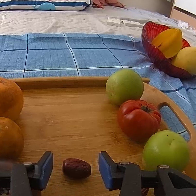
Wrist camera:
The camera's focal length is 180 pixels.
How wide is the small red date near <77, 168>, so I know how far to open the claw?
[a] 6.6 cm
[b] 0.7 cm
[c] 3.1 cm
[d] 1.5 cm
c

Please tell me whether the small red date near <77, 168> or the red bowl near <152, 48> is farther from the camera.
[a] the small red date
[b] the red bowl
b

Give the 3D distance separating the blue checked cloth near <29, 55> and the red bowl near <152, 48>.
[a] 30.2 cm
[b] 54.2 cm
a

